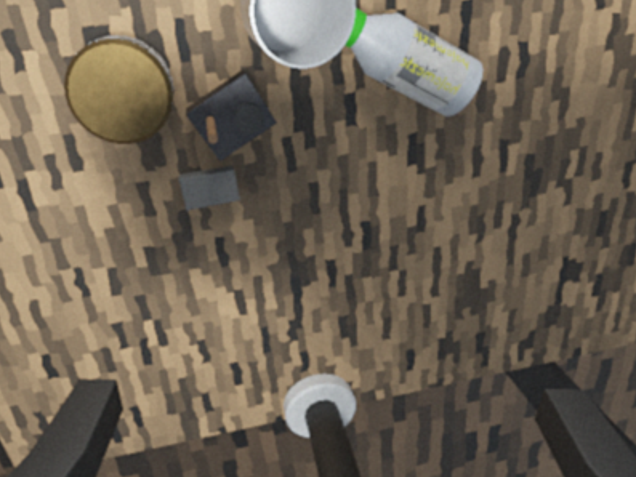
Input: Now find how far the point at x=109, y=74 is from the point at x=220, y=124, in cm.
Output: 9.7
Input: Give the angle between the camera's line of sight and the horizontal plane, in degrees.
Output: 61
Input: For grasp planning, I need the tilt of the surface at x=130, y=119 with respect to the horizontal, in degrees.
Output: 0
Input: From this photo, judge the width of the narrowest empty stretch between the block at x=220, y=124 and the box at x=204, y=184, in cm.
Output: 1.4
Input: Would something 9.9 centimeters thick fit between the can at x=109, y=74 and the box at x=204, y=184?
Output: No.
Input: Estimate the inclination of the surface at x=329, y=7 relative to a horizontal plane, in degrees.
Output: 89
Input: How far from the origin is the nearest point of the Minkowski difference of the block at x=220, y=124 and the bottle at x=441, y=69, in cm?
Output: 7.9
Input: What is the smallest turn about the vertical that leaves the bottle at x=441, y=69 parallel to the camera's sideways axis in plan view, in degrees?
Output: 28
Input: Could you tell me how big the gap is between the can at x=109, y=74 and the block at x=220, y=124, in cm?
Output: 1.2
